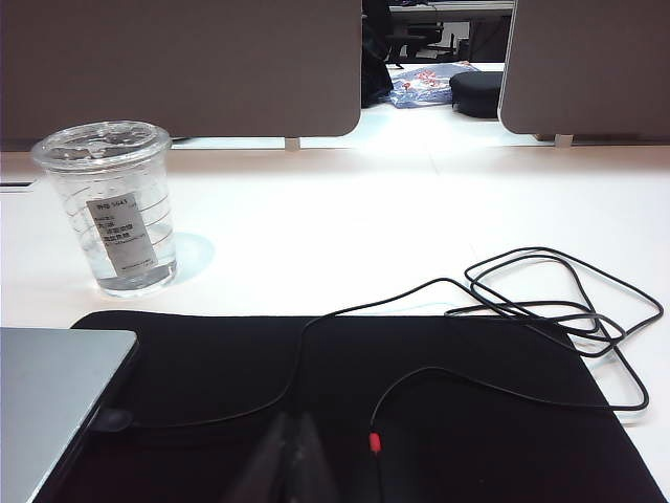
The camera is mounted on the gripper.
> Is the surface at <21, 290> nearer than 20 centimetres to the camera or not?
no
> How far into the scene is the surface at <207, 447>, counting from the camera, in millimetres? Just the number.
256
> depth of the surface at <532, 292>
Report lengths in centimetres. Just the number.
38.7
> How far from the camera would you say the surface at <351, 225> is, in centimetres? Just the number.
49.5
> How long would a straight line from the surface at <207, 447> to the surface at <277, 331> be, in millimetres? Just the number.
99
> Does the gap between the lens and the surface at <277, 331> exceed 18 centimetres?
yes
